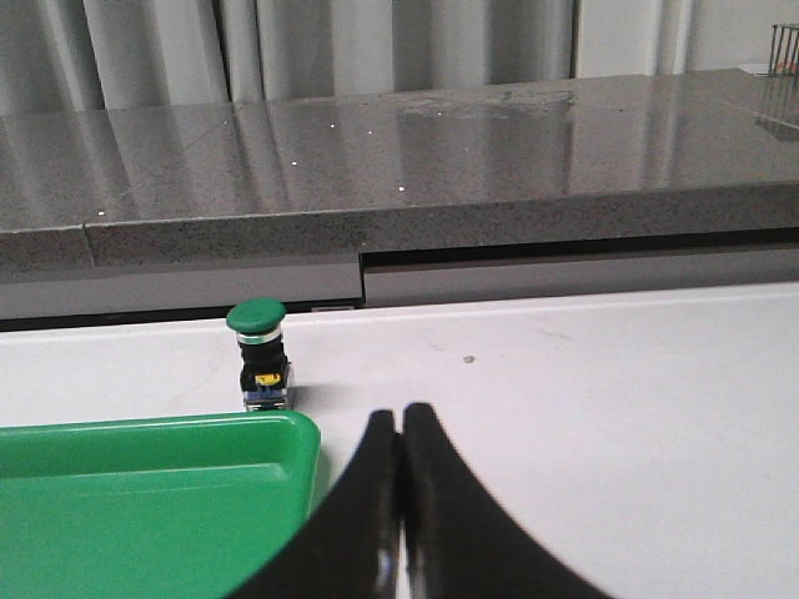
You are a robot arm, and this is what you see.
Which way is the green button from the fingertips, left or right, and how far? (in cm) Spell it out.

left ten centimetres

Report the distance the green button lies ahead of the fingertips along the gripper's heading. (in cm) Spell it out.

twenty-seven centimetres

